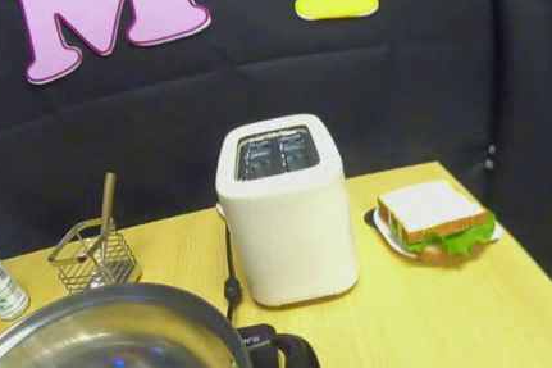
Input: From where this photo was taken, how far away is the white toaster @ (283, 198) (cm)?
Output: The white toaster @ (283, 198) is at a depth of 37.5 cm.
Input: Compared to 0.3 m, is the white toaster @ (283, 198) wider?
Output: no
